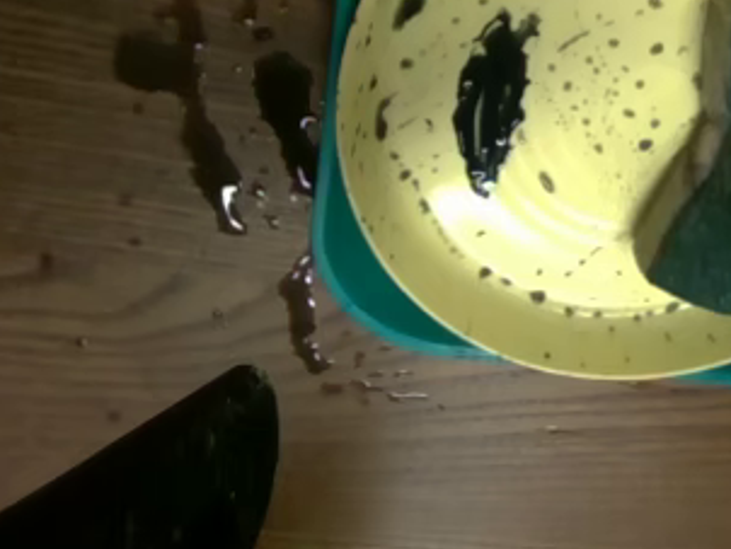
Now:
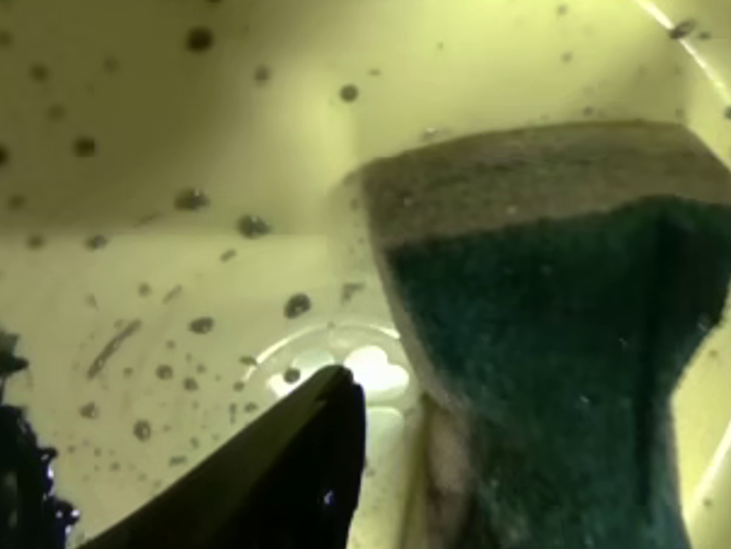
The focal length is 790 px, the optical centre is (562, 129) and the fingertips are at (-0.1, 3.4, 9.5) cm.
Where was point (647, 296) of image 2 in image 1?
out of view
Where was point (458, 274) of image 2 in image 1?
out of view
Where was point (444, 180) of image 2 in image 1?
out of view
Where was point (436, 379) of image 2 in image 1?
[722, 97]
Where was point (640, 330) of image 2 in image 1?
out of view
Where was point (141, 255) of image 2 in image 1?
out of view
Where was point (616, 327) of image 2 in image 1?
out of view
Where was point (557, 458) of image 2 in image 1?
out of view
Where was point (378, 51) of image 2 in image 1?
out of view
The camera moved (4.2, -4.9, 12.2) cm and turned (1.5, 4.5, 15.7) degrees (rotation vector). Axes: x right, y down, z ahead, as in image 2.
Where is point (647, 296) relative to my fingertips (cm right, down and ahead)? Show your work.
In image 1: out of view, so can't triangulate
Depth ≈ 9.8 cm
Right of the camera = (x − centre x) × depth ÷ focal length = (647 − 562) × 9.8 ÷ 790 = 1.1 cm
Down from the camera = (y − centre y) × depth ÷ focal length = (296 − 129) × 9.8 ÷ 790 = 2.1 cm
From the fingertips = (right, down, depth) − fingertips = (1.1, 2.1, 9.8) − (-0.1, 3.4, 9.5) = (1.2, -1.3, 0.3) cm
Would the fingertips close on that exact spot? maybe
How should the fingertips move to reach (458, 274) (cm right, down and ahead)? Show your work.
In image 1: out of view, so can't triangulate
Depth ≈ 9.3 cm
Right of the camera = (x − centre x) × depth ÷ focal length = (458 − 562) × 9.3 ÷ 790 = -1.2 cm
Down from the camera = (y − centre y) × depth ÷ focal length = (274 − 129) × 9.3 ÷ 790 = 1.7 cm
From the fingertips = (right, down, depth) − fingertips = (-1.2, 1.7, 9.3) − (-0.1, 3.4, 9.5) = (-1.1, -1.7, -0.2) cm
Would the fingertips close on that exact spot? maybe
